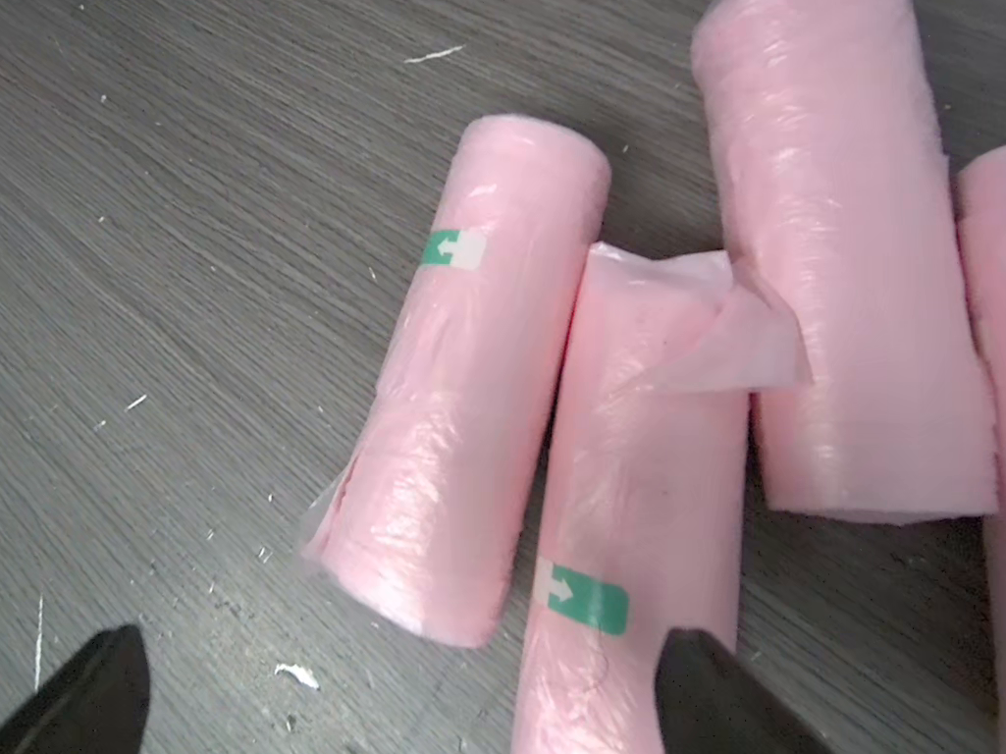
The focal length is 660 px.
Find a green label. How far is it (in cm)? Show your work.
Pixel: (581, 596)
Endpoints: (545, 586), (627, 615)
Span in the image = √((627 - 545)² + (615 - 586)²) = 87 px
Real span ≈ 2.0 cm
Depth = focal length · real span / span in the image = 660 · 2.0 / 87 = 15.2 cm
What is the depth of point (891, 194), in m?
0.160
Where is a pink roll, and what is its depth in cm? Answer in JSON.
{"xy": [811, 69], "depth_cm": 17.2}
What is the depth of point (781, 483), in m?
0.157
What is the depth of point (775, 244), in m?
0.167
